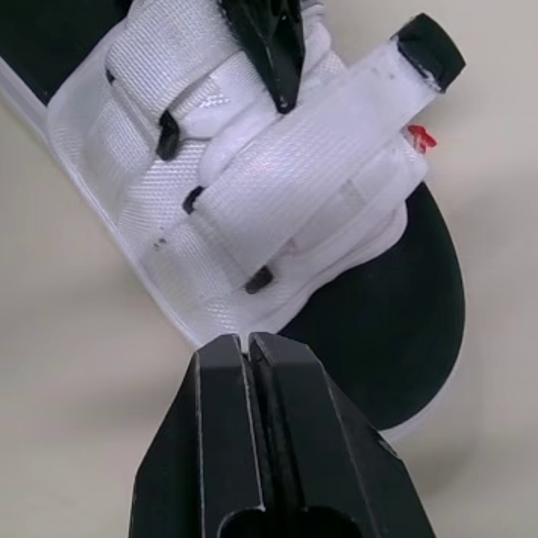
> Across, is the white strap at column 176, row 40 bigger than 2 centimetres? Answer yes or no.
yes
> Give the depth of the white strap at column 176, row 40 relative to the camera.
15.3 centimetres
